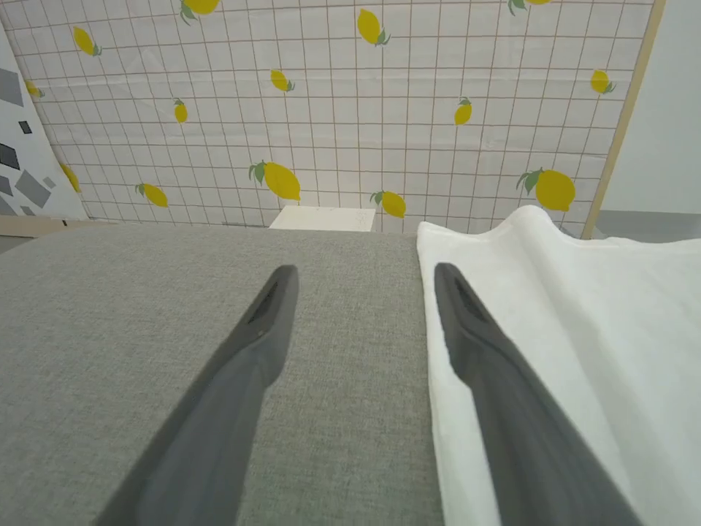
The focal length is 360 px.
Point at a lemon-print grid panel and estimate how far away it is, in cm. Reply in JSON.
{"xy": [339, 109], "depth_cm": 72.8}
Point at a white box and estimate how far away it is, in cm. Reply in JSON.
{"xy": [323, 218], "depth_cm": 81.6}
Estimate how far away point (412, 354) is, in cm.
18.7
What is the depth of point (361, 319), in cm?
21.2
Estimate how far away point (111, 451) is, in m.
0.150
